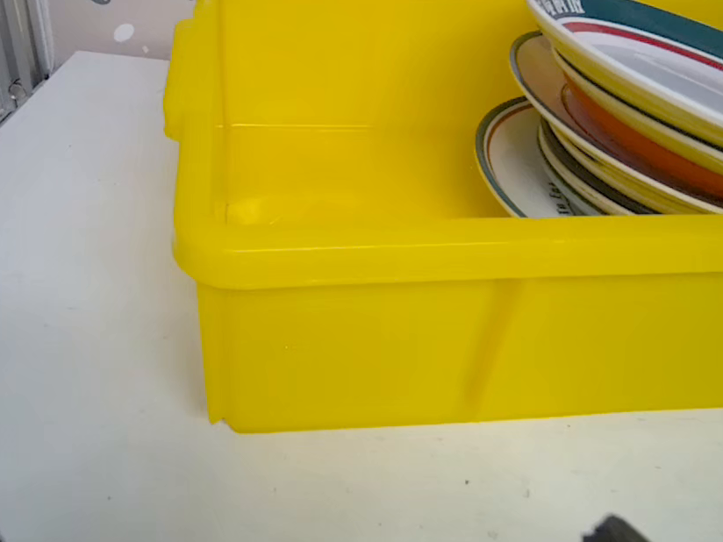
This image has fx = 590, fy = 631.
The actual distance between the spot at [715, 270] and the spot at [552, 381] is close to 7 cm.
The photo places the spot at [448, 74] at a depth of 39 cm.
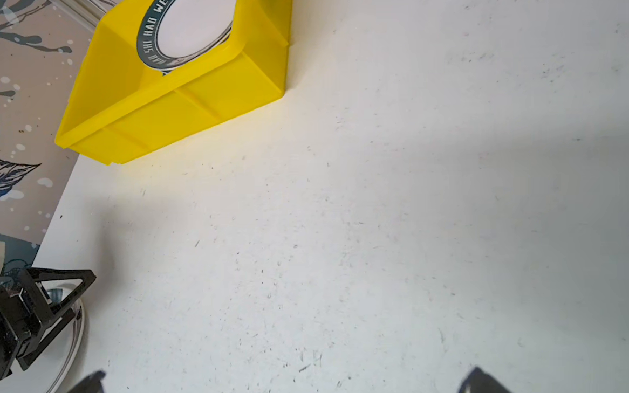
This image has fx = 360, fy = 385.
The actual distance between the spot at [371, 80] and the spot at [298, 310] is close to 21 cm.
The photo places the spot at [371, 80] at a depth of 36 cm.
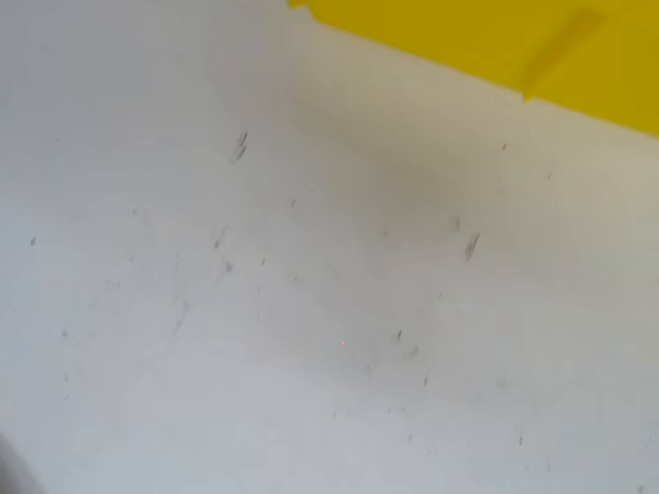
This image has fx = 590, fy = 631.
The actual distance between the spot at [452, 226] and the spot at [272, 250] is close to 7 cm.
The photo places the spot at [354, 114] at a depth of 24 cm.
